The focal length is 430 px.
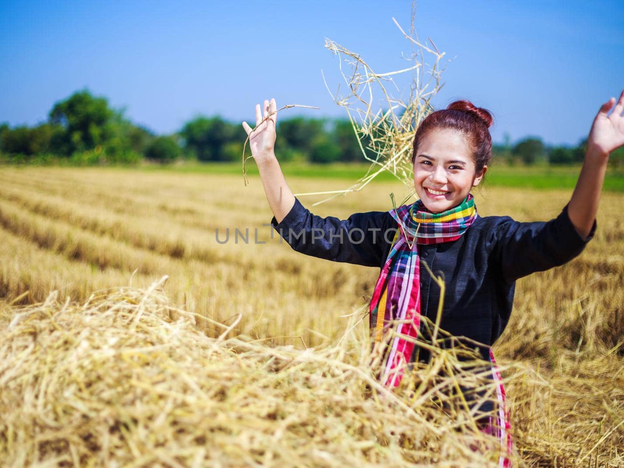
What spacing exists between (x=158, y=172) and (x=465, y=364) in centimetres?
3899

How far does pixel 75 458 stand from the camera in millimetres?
1157

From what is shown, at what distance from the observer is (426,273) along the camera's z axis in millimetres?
2024

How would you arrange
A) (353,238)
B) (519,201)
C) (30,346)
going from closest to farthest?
(30,346), (353,238), (519,201)

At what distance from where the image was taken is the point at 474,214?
2.07 meters

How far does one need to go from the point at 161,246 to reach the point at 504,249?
5.92 m

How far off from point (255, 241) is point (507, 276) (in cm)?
631

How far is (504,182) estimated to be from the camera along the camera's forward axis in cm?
2951

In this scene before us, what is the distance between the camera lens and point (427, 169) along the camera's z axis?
2.03m

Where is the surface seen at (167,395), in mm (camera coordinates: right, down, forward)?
(-425, 475, 1274)

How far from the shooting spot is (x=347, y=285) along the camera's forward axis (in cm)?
557

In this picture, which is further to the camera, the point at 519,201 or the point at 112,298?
the point at 519,201

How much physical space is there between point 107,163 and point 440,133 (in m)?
62.2

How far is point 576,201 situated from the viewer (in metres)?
1.53

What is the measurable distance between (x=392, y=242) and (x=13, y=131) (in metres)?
49.1

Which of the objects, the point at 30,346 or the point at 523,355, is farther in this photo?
the point at 523,355

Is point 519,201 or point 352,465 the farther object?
point 519,201

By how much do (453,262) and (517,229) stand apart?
0.31 meters

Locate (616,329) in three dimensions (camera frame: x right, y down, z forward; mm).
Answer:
(2881, 905, 4078)

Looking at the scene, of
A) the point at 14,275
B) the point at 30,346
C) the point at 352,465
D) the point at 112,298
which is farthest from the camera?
the point at 14,275

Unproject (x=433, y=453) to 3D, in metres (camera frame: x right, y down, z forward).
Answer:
(0.39, 0.71, 1.40)

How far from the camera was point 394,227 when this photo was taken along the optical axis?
2.27m

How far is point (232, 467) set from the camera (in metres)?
1.12
